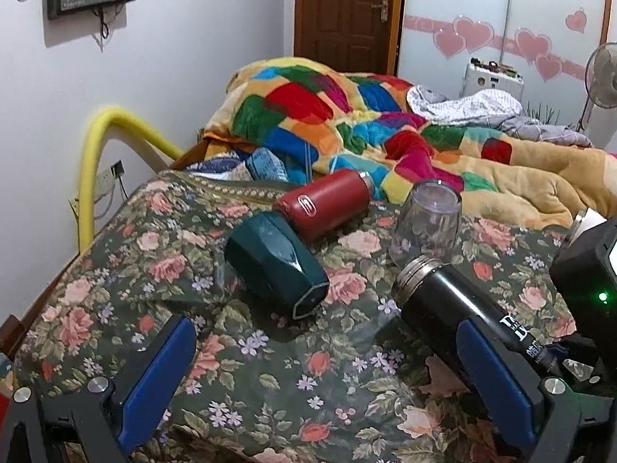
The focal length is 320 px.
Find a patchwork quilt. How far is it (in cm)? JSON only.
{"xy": [351, 119], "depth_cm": 86.6}
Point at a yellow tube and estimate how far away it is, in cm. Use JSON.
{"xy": [95, 155], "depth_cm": 93.1}
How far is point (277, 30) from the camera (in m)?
2.34
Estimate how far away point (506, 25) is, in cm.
151.6
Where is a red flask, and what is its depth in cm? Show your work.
Location: (323, 204)
Endpoints: (315, 180), (341, 224)
Size in pixels = sqrt((341 - 315)^2 + (224 - 180)^2) = 51 px
Actual size: about 5.8 cm
Depth = focal length * actual size / size in pixels = 320 * 5.8 / 51 = 36.4 cm
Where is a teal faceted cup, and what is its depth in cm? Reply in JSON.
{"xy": [277, 266], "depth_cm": 26.2}
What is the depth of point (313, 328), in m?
0.28
